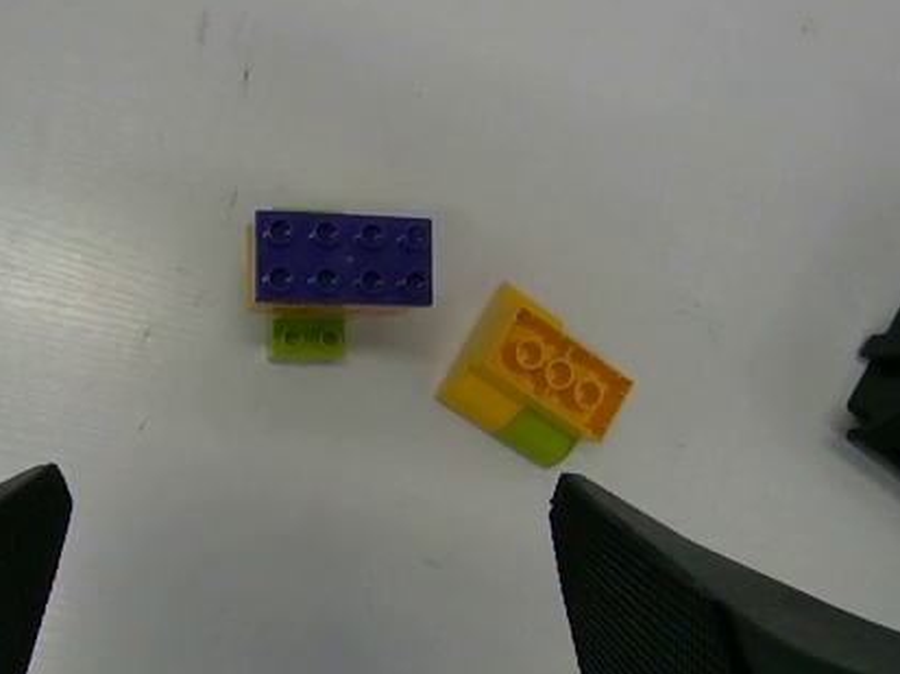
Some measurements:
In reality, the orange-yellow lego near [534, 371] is 2.9 inches wide.
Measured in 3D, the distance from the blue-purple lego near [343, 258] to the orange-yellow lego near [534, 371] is 4.6 inches.
